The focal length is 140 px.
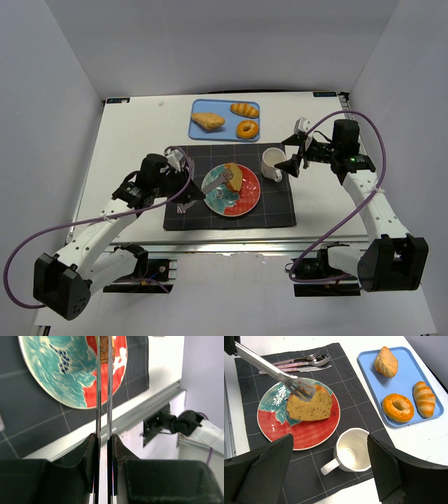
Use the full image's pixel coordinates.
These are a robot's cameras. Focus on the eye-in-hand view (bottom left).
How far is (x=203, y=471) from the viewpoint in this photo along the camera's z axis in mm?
33

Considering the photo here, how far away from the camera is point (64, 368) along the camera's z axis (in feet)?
0.780

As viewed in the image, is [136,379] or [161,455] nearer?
[136,379]

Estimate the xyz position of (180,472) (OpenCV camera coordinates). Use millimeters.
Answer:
(17, 12, 32)

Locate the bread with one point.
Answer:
(104, 353)

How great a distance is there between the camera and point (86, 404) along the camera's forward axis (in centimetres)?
27.1

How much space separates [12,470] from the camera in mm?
33

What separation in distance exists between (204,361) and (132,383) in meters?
0.446

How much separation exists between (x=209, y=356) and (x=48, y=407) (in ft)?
2.263

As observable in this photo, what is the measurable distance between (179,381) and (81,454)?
71.4cm

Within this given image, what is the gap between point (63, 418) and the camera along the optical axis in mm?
268

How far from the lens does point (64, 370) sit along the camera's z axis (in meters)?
0.239

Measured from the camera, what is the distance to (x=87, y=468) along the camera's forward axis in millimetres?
77

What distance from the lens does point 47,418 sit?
246 mm

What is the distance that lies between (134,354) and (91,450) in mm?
347

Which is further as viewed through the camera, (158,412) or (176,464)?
(158,412)

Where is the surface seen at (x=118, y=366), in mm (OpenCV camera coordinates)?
(20, -127, 314)

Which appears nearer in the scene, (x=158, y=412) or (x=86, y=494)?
(x=86, y=494)
